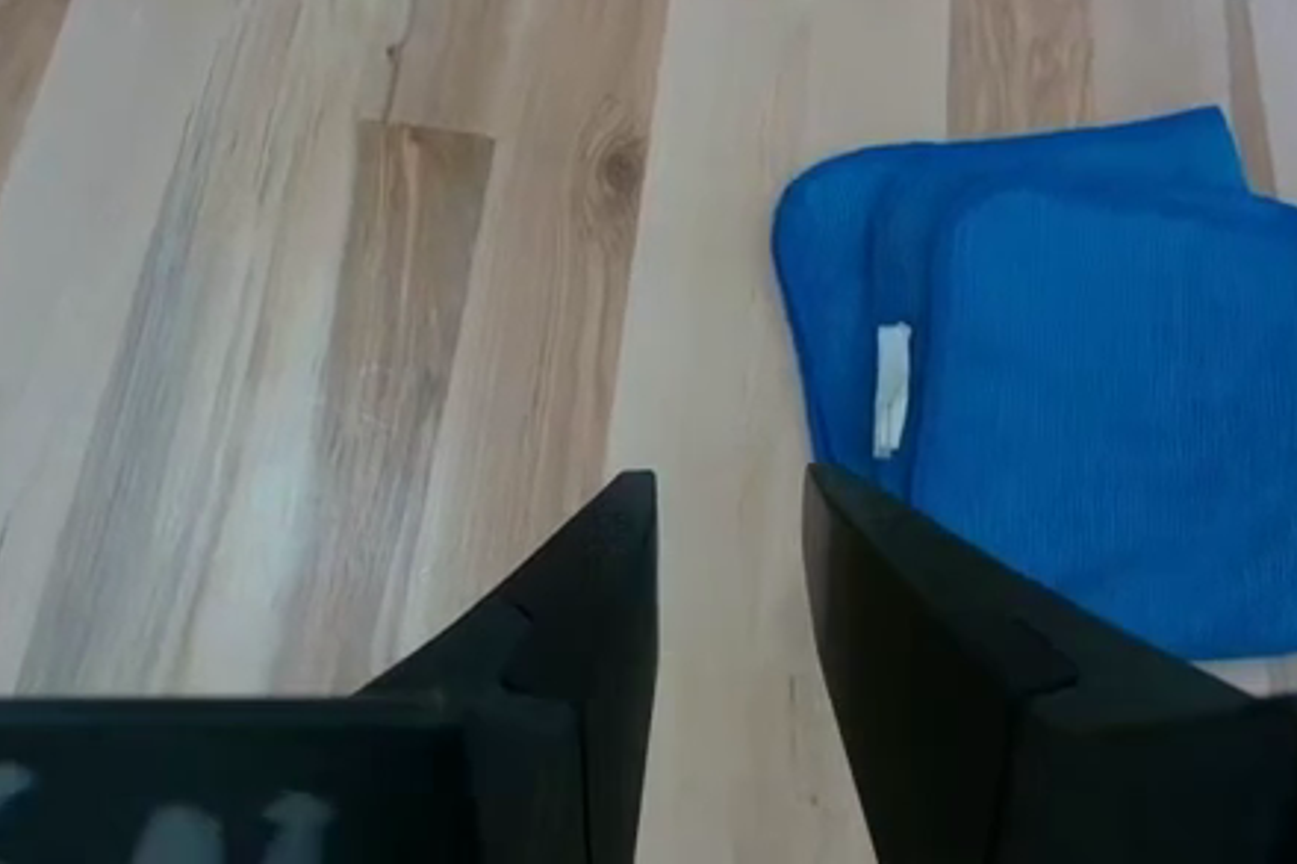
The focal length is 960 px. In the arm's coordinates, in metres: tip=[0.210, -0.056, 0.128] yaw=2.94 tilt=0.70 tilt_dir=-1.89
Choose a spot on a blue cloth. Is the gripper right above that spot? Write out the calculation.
Blue cloth: at (1162, 411)
Going straight down, the gripper lands at: (625, 606)
Offset right in the image ≈ 0.142 m
Offset up in the image ≈ 0.049 m
Image right, in the arm's axes = (cos(yaw), sin(yaw)) = (cos(2.94), sin(2.94)) = (-0.980, 0.200)
Image up, in the arm's axes = (-sin(yaw), cos(yaw)) = (-0.200, -0.980)
Move = offset right × image right + offset up × image up = 0.142 × (-0.980, 0.200) + 0.049 × (-0.200, -0.980) = (-0.149, -0.020) m
Goal = tip + move = (0.210, -0.056) + (-0.149, -0.020) = (0.061, -0.076) m
Distance to move = √((-0.149)² + (-0.020)²) = 0.150 m
Lined up (within 0.02 m)? 0.150 ≥ 0.02, so no
